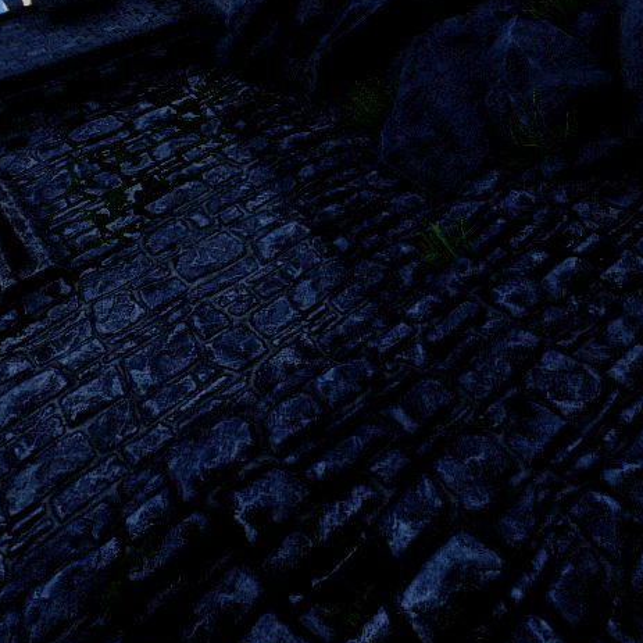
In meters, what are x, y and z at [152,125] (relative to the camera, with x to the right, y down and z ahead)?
(-2.87, -3.31, 7.16)

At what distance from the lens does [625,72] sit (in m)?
5.91

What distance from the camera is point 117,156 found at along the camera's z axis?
264 inches

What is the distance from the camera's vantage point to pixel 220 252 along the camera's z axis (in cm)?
575

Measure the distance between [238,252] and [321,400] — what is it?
8.08 ft

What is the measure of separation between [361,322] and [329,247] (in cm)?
119

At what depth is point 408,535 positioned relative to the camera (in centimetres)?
354

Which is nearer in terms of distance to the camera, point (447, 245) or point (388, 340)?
point (388, 340)

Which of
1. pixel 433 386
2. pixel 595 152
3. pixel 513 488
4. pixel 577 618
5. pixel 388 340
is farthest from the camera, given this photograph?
pixel 595 152

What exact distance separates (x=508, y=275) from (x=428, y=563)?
3218 millimetres

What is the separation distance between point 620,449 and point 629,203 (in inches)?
124

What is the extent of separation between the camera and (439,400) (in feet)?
14.4

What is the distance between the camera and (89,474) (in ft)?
13.7

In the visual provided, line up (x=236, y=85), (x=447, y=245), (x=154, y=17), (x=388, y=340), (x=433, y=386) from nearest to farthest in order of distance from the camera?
1. (x=433, y=386)
2. (x=388, y=340)
3. (x=447, y=245)
4. (x=236, y=85)
5. (x=154, y=17)

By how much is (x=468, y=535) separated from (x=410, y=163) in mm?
4818

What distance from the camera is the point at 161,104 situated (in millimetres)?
7496

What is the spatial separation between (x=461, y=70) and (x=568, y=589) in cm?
651

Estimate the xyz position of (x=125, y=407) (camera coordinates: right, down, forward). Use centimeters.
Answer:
(-206, 90, 455)

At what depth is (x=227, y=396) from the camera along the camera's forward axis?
4.69m

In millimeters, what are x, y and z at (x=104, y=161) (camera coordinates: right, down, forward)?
(-3406, -2507, 6620)

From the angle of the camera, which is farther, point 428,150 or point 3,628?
point 428,150

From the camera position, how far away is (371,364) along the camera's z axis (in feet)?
15.3

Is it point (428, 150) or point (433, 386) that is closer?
point (433, 386)
